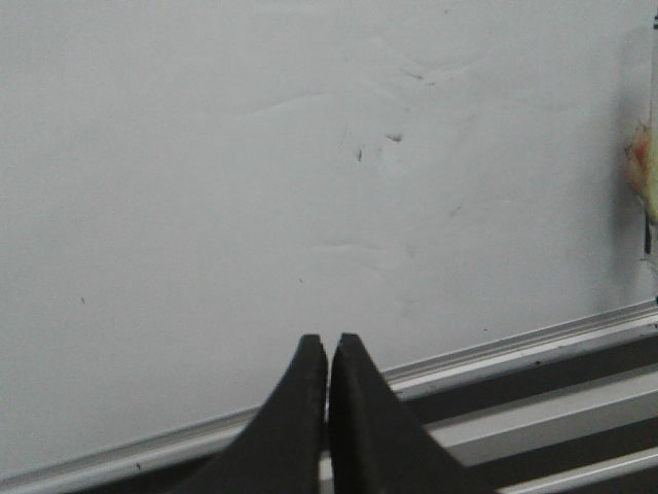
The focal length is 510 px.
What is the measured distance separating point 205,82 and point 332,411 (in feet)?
0.549

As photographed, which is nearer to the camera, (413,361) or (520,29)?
(520,29)

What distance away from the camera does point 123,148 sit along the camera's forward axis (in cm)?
23.0

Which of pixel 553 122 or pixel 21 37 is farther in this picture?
pixel 553 122

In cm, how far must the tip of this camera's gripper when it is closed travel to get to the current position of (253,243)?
14.1

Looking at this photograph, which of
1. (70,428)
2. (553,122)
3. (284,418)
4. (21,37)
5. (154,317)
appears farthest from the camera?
(70,428)

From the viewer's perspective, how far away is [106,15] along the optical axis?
211mm

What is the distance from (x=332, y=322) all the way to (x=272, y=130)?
0.106 metres

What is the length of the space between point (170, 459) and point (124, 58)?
0.216 m

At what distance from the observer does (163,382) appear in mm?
277

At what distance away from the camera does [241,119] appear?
0.748ft

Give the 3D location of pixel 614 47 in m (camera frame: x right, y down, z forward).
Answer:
(0.124, -0.078, 0.223)

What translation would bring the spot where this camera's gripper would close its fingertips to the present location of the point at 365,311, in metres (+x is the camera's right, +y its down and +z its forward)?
(0.019, 0.012, 0.151)

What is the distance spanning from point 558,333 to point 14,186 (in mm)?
282

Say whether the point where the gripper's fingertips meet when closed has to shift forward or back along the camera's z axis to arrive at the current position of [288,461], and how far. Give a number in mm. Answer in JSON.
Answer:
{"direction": "back", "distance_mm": 50}

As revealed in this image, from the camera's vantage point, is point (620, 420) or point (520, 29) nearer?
point (520, 29)

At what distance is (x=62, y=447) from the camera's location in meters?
0.289

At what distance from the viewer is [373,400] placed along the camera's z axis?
8.4cm

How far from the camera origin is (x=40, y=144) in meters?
0.228

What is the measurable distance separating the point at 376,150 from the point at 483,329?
116mm

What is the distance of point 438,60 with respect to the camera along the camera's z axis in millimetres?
222

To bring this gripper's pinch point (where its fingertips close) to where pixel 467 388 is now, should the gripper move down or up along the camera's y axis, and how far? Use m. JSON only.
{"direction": "down", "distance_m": 0.059}

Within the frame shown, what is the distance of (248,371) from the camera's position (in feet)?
0.909

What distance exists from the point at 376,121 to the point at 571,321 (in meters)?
0.153

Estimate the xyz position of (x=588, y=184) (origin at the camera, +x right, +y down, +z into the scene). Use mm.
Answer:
(124, -20, 245)

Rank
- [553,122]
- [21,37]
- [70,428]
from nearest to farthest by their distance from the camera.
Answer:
[21,37]
[553,122]
[70,428]

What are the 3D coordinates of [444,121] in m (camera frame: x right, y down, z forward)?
(0.053, -0.048, 0.232)
